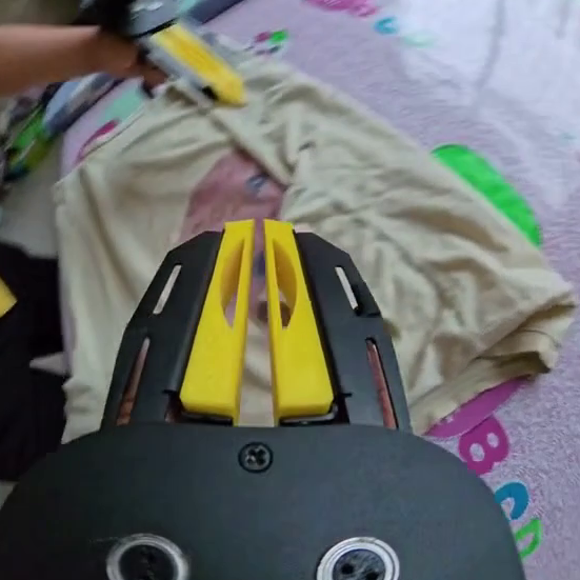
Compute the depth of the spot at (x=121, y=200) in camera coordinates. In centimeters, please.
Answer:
Approximately 39.8 cm
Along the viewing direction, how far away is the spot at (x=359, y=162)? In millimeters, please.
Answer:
Approximately 287 mm
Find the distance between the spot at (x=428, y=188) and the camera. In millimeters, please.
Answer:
Approximately 256 mm
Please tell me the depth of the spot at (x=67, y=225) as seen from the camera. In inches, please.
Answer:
Approximately 17.3 in
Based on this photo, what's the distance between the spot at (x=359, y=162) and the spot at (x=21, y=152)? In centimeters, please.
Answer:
Approximately 307.4 cm
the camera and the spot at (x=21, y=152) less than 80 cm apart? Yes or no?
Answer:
No
